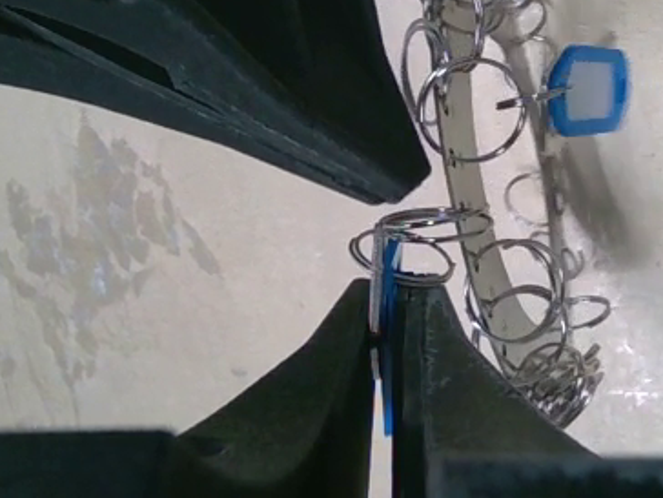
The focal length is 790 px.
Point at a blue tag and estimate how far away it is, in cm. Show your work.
Position in the image: (587, 77)
Edge pixels: (588, 46), (588, 134)
Size in pixels = 134 − 46 = 88 px
Actual size ≈ 3.1 cm
Depth = focal length × actual size ÷ size in pixels = 790 × 3.1 ÷ 88 = 27.8 cm
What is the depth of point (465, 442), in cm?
7.7
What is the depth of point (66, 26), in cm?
11.6
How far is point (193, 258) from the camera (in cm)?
40.1
